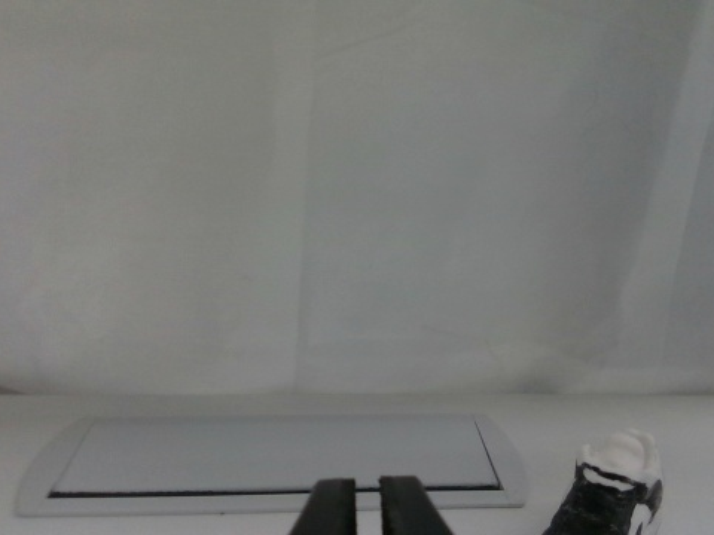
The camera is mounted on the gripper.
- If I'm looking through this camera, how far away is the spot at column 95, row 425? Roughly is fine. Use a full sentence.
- The spot at column 95, row 425 lies at roughly 53 cm from the camera.
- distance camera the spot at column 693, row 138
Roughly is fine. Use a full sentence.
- In camera coordinates, the spot at column 693, row 138 has a depth of 51 cm.
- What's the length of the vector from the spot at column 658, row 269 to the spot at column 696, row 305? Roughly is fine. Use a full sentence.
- The actual distance between the spot at column 658, row 269 and the spot at column 696, row 305 is close to 5 cm.
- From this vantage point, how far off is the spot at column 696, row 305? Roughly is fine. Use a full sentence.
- The spot at column 696, row 305 is at a depth of 57 cm.
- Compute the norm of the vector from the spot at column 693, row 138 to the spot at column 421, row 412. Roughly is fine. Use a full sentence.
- The distance from the spot at column 693, row 138 to the spot at column 421, row 412 is 30 cm.
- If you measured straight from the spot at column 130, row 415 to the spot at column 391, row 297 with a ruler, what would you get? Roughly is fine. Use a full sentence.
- A straight line from the spot at column 130, row 415 to the spot at column 391, row 297 would be 23 cm long.
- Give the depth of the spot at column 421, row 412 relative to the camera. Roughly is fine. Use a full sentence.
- From the viewpoint of this photo, the spot at column 421, row 412 is 54 cm away.
